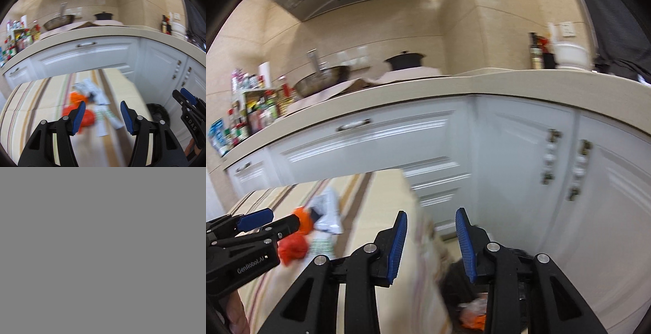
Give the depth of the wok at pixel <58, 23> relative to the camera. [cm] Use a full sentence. Looking through the camera, the wok at pixel <58, 23> is about 40.6 cm away.
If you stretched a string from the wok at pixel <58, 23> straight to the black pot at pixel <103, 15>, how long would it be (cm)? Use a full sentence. The distance separating the wok at pixel <58, 23> and the black pot at pixel <103, 15> is roughly 39.6 cm.
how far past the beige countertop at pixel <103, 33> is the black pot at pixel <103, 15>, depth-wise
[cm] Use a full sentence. The difference in camera distance, the black pot at pixel <103, 15> minus the beige countertop at pixel <103, 33>, is 12.1 cm.
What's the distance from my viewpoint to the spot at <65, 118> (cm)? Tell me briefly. The depth of the spot at <65, 118> is 7.2 cm.
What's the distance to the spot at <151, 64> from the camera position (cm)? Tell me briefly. The depth of the spot at <151, 64> is 49.1 cm.
